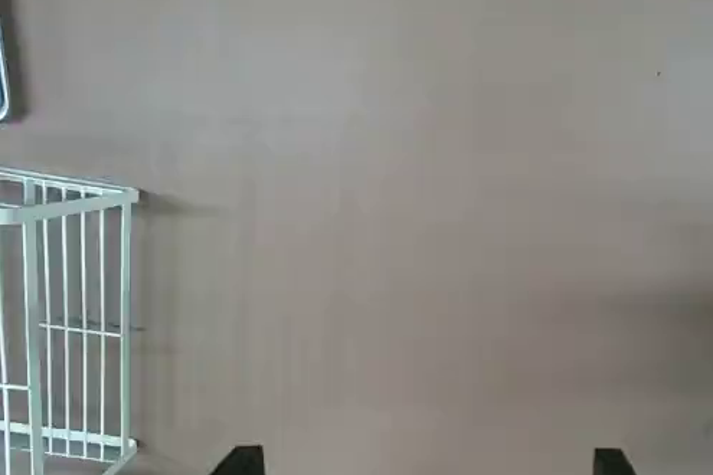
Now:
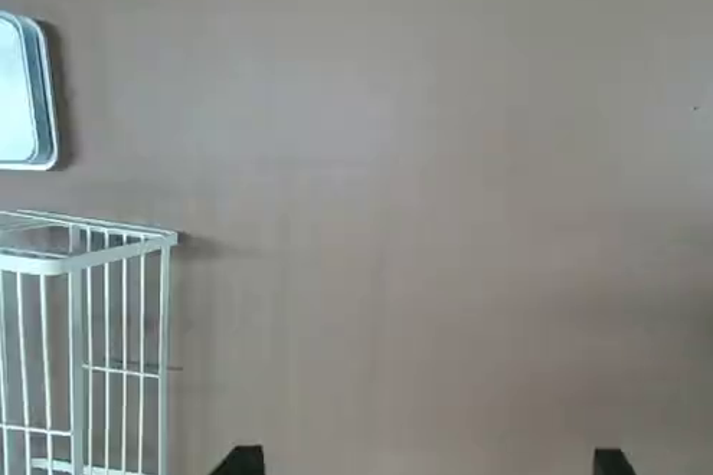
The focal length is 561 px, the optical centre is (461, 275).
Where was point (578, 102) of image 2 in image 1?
[544, 65]
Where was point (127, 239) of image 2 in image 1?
[85, 195]
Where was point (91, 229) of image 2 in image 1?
[46, 184]
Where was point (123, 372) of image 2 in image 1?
[83, 331]
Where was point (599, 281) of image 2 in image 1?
[562, 244]
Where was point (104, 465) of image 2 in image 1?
[64, 426]
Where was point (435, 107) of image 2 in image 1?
[401, 66]
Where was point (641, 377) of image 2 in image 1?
[601, 339]
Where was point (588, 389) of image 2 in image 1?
[550, 350]
